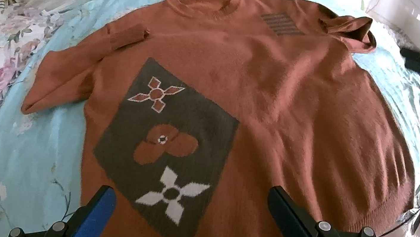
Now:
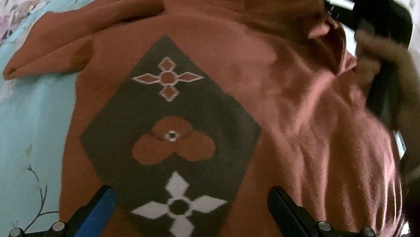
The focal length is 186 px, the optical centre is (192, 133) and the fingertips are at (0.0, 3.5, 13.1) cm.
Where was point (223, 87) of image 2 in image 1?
[203, 93]
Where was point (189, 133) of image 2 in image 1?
[176, 135]
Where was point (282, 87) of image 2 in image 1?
[258, 82]
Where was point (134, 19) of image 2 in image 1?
[123, 48]
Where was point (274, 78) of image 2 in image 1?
[250, 75]
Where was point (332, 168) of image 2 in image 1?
[316, 146]
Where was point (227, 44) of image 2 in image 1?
[205, 55]
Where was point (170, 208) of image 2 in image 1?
[164, 195]
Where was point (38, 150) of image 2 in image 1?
[60, 166]
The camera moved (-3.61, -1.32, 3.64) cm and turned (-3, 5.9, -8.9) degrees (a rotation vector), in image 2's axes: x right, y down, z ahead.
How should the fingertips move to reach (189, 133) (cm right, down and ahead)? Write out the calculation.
Same point in image 1: (176, 135)
Lens distortion: small
Without the rotation = (176, 135) rotated by (3, -5.9, 8.9) degrees = (157, 121)
Disparity in x = 157 − 189 = -32 px
Pixels from centre = 157 − 192 = -35 px
Depth = (focal length × move right − pixels from centre × move ahead) / disparity = (186 × (-3.61) − (-35) × 3.64) / (-32) = (-671.46 − (-127.4)) / (-32) = -544.06 / (-32) = 17.0 cm
Right of the camera = (x − centre x) × depth / focal length = (189 − 192) × 17.0 / 186 = -0.3 cm
Down from the camera = (y − centre y) × depth / focal length = (133 − 133) × 17.0 / 186 = 0.0 cm
Offset = (right, down, depth) − fingertips = (-0.3, 0.0, 17.0) − (0.0, 3.5, 13.1) = (-0.3, -3.5, 3.9) cm
Between the fingers? no
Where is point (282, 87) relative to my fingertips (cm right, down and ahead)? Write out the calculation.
Same point in image 1: (258, 82)
Lens distortion: too large to triangulate
Estimated depth ≈ 21.1 cm
Right of the camera ≈ 11.5 cm
Down from the camera ≈ -5.8 cm
Offset = (right, down, depth) − fingertips = (11.5, -5.8, 21.1) − (0.0, 3.5, 13.1) = (11.5, -9.3, 8.0) cm
Between the fingers? no
